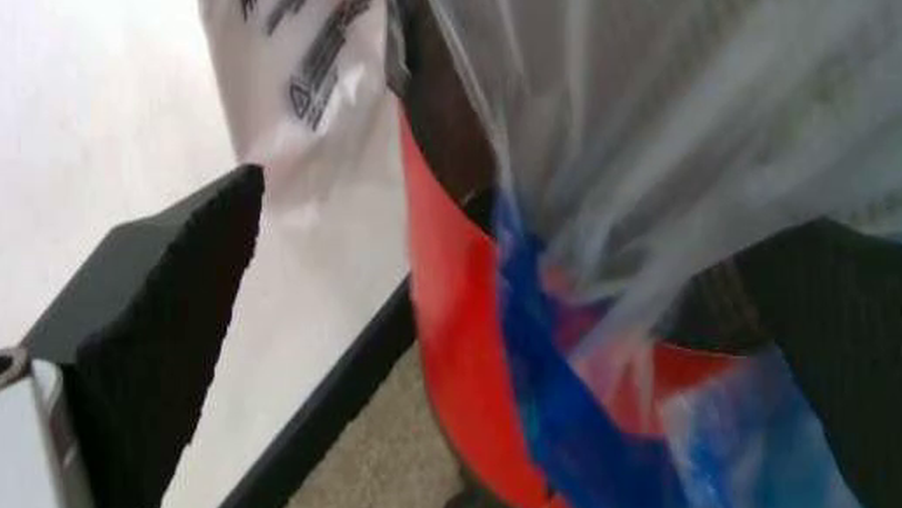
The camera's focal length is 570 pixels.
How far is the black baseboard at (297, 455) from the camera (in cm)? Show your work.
Actual size ≈ 4.5 cm
Edges: (275, 437), (313, 468)
Size in pixels = √((313 - 275)² + (468 - 437)²) = 49 px
Depth = focal length · actual size / size in pixels = 570 · 4.5 / 49 = 52.3 cm
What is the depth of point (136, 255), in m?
0.088
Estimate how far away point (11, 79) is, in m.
0.307
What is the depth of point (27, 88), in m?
0.312
